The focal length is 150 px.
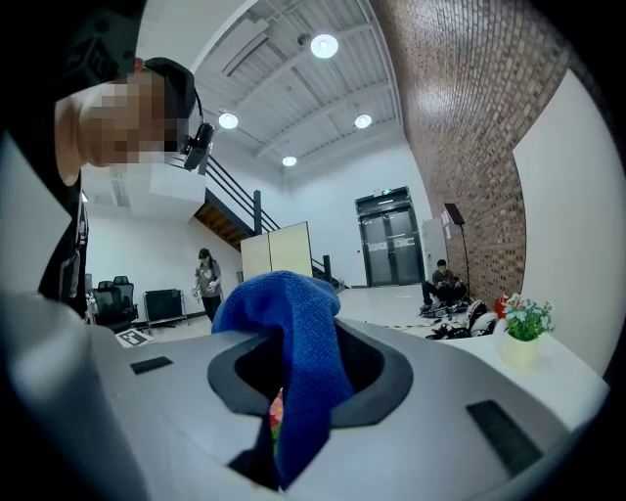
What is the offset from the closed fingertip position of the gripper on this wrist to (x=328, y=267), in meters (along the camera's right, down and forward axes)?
(0.439, 0.548, 4.124)

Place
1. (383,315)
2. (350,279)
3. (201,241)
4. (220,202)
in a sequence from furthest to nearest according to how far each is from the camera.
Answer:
(350,279) > (201,241) > (220,202) > (383,315)

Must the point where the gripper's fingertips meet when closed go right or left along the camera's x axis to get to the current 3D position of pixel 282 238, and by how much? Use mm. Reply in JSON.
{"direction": "left", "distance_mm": 554}

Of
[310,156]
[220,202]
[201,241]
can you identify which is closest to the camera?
[220,202]

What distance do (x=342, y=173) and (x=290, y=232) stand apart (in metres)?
4.148

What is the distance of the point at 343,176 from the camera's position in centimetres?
534.1

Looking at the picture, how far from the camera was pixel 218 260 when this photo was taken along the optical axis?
12.489 feet

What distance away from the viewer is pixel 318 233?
5828 millimetres

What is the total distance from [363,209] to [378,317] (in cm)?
382.1

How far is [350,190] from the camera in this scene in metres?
5.224

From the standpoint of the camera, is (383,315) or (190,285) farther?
(190,285)

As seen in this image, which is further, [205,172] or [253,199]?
[253,199]

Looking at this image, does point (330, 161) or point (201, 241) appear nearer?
point (201, 241)

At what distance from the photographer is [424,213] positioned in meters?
3.948

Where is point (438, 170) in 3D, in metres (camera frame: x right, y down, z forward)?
(2.691, -1.634, 2.392)

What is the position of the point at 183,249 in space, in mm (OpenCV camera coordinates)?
(-3259, 55, 3011)

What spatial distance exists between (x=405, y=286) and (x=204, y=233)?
6215 mm

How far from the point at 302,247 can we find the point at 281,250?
0.482 metres

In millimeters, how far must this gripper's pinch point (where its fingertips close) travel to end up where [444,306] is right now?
2866

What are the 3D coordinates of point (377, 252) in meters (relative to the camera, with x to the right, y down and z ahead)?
(2.199, 0.209, 4.852)

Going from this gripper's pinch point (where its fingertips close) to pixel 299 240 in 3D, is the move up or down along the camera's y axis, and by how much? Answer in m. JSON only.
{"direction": "up", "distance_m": 0.164}

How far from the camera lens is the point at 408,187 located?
420.2 cm

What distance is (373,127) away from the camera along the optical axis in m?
4.602

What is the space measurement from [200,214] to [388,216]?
224.60 inches

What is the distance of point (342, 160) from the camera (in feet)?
17.588

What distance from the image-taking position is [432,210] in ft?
11.693

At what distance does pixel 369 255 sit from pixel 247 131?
6238 mm
